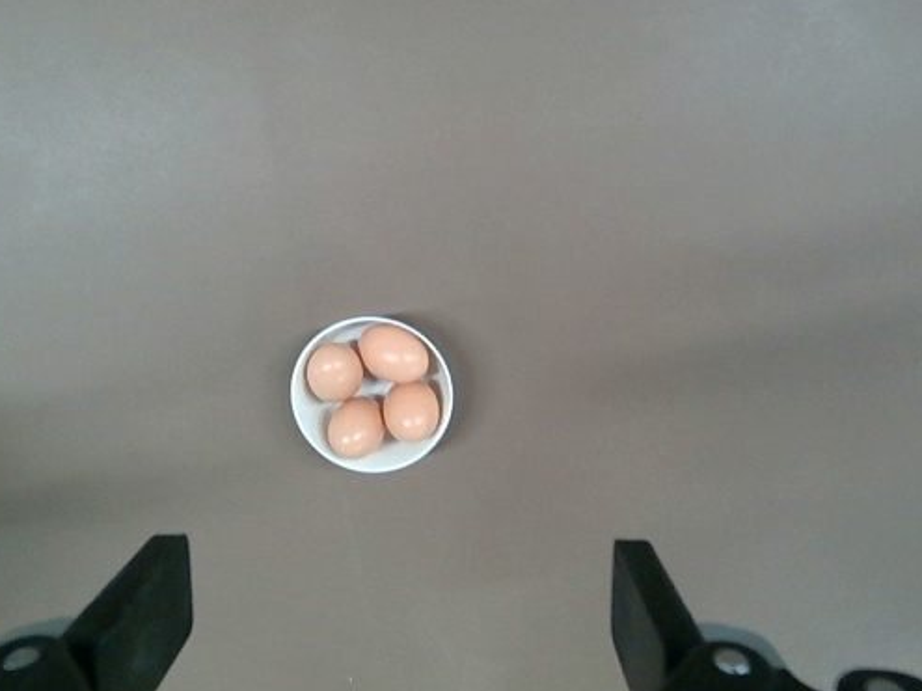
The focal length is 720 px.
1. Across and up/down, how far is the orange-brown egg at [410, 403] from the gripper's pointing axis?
0.018 meters to the left and 0.058 meters down
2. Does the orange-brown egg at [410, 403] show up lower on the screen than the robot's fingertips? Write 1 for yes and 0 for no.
0
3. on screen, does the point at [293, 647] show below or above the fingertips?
below
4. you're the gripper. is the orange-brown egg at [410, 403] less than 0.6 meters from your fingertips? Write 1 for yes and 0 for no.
1
